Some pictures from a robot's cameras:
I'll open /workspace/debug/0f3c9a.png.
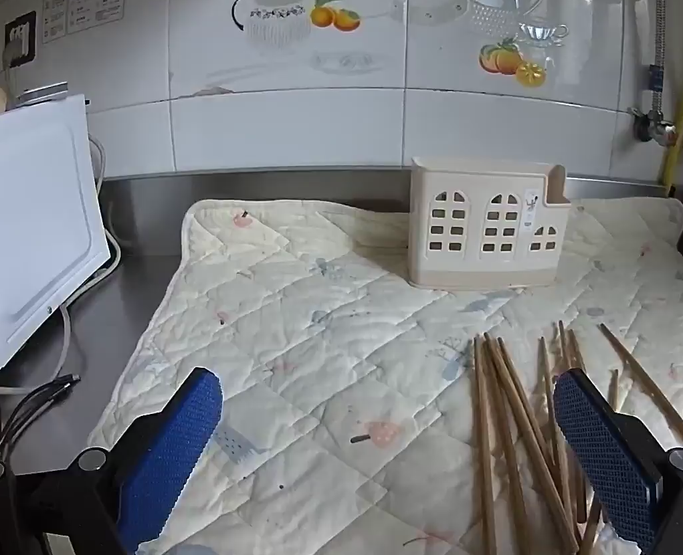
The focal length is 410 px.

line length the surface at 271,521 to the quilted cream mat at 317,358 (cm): 16.8
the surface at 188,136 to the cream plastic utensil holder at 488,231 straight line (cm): 42.5
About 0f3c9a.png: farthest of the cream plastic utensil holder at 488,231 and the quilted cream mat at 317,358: cream plastic utensil holder
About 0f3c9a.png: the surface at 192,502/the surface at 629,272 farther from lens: surface at 629,272
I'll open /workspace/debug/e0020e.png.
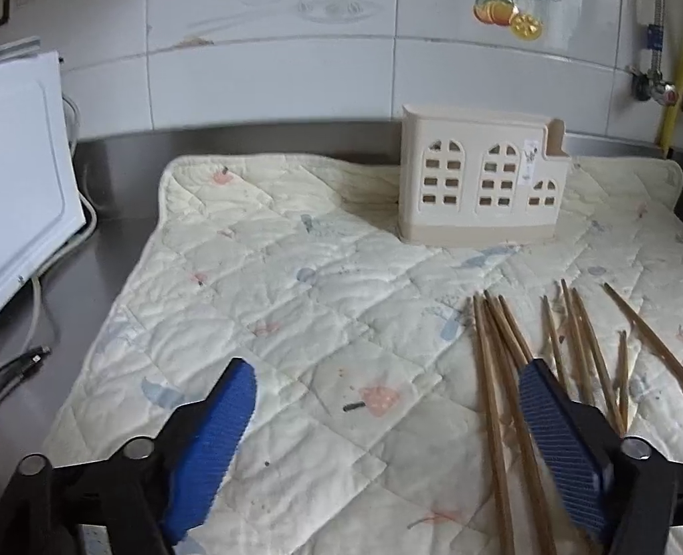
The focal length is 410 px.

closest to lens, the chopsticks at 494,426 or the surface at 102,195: chopsticks at 494,426
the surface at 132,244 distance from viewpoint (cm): 48.6
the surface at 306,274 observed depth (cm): 39.6
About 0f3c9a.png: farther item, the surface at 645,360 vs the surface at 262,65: surface at 262,65
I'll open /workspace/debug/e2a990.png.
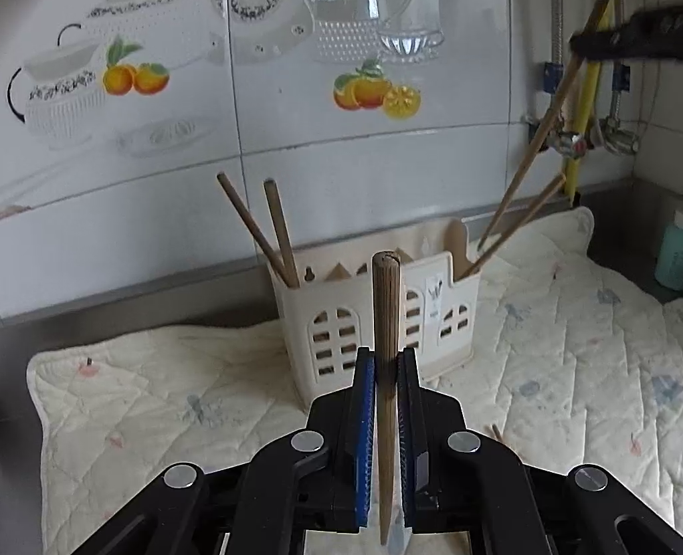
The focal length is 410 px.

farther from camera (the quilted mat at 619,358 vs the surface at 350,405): quilted mat at 619,358
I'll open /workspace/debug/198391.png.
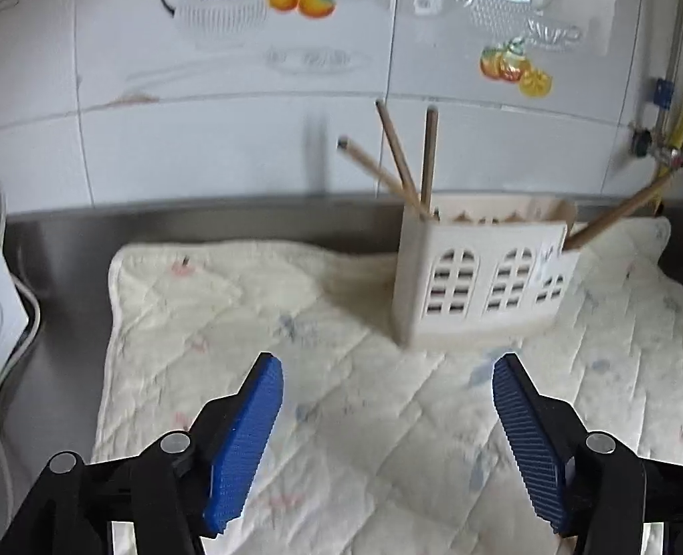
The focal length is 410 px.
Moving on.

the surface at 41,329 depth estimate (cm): 40.7
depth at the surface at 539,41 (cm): 37.0
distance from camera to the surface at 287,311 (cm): 44.5
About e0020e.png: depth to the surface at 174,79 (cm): 47.3
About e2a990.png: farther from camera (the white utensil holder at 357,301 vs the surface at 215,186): surface at 215,186
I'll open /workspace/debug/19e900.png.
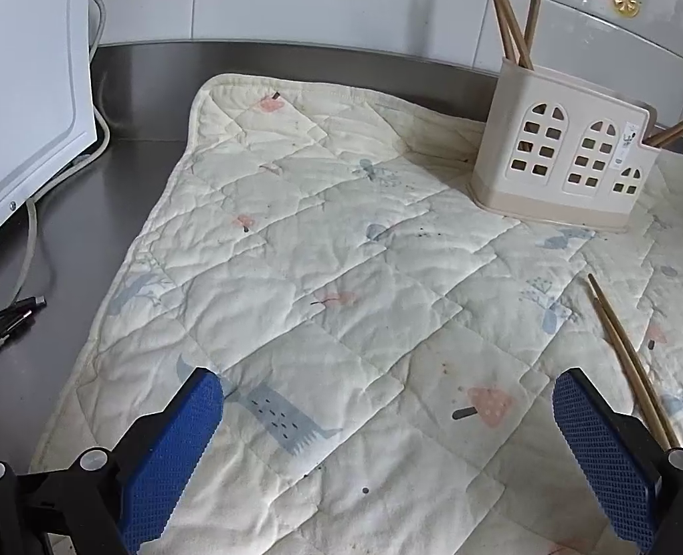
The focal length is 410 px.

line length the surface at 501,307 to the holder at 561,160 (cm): 17.3
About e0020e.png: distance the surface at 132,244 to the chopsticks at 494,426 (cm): 46.3
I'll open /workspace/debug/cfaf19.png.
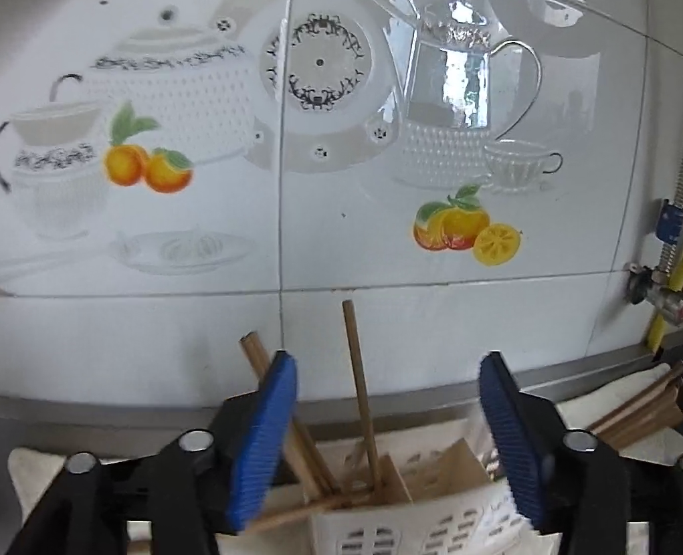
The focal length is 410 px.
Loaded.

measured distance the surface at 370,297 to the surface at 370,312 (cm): 1.3
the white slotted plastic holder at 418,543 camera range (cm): 25.0
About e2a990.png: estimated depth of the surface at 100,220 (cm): 36.3
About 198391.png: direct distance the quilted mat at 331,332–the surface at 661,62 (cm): 57.5
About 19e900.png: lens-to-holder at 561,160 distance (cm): 33.5
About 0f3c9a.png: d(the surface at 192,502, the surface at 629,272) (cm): 59.0
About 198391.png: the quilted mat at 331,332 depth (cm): 42.1
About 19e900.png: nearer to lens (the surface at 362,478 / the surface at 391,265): surface at 362,478
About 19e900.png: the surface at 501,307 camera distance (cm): 27.1
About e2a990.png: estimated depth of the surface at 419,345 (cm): 38.3
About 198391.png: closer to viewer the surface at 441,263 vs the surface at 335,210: surface at 441,263
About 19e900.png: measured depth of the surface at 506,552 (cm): 14.4
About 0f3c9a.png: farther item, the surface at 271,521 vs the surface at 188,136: surface at 188,136
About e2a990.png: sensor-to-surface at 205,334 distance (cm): 41.2
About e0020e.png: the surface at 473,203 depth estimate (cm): 42.0
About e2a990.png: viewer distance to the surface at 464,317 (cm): 39.9
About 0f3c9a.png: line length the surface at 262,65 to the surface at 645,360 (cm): 57.5
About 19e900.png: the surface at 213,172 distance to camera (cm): 37.9
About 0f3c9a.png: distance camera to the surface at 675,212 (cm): 51.1
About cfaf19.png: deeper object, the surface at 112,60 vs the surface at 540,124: surface at 540,124
